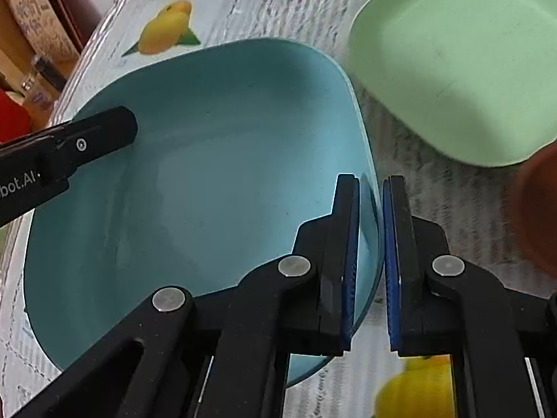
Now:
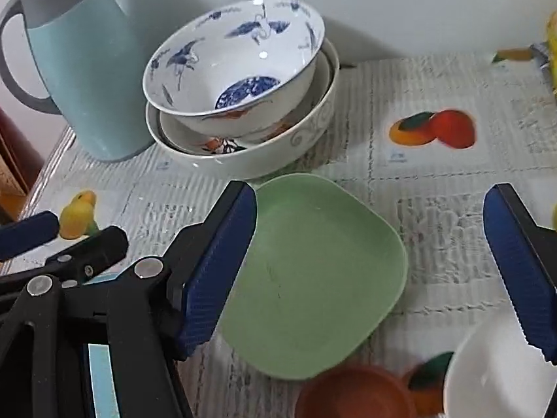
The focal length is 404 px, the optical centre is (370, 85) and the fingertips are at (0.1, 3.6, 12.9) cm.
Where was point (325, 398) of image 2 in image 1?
[540, 186]
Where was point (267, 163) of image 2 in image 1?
out of view
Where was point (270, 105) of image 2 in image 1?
out of view
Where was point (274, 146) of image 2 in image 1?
out of view
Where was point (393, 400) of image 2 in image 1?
out of view
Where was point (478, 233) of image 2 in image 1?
out of view
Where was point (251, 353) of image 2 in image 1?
[433, 138]
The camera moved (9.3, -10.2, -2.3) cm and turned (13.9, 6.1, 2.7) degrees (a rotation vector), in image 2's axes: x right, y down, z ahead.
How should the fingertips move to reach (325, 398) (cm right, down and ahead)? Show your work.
Match in image 1: (540, 186)
Lens distortion: too large to triangulate
Estimated depth ≈ 19.0 cm
Right of the camera ≈ -2.8 cm
Down from the camera ≈ 19.0 cm
From the fingertips = (right, down, depth) - fingertips = (-2.8, 19.0, 19.0) - (0.1, 3.6, 12.9) = (-2.9, 15.4, 6.1) cm
Between the fingers? no
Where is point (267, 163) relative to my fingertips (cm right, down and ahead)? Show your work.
Match in image 1: out of view, so can't triangulate
Estimated depth ≈ 31.8 cm
Right of the camera ≈ -8.4 cm
Down from the camera ≈ 6.4 cm
From the fingertips = (right, down, depth) - fingertips = (-8.4, 6.4, 31.8) - (0.1, 3.6, 12.9) = (-8.5, 2.8, 18.9) cm
Between the fingers? no
